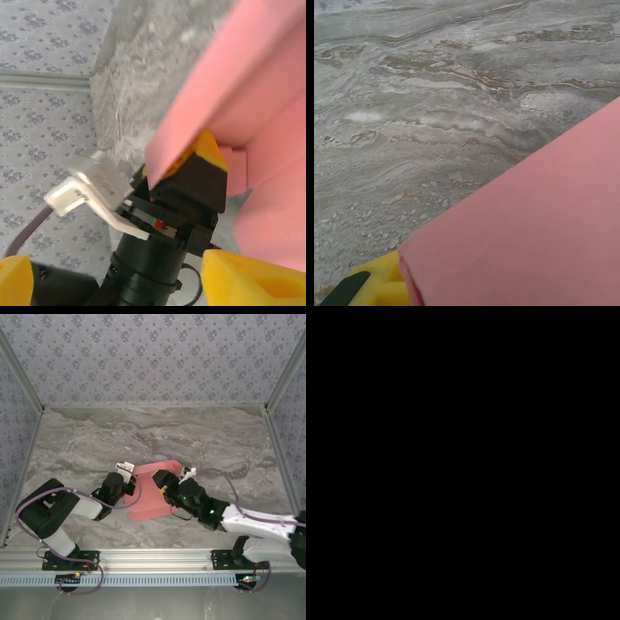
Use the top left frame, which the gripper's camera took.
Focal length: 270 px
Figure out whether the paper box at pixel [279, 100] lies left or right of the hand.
Right.
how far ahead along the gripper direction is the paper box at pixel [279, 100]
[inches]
Approximately 5.5 in.
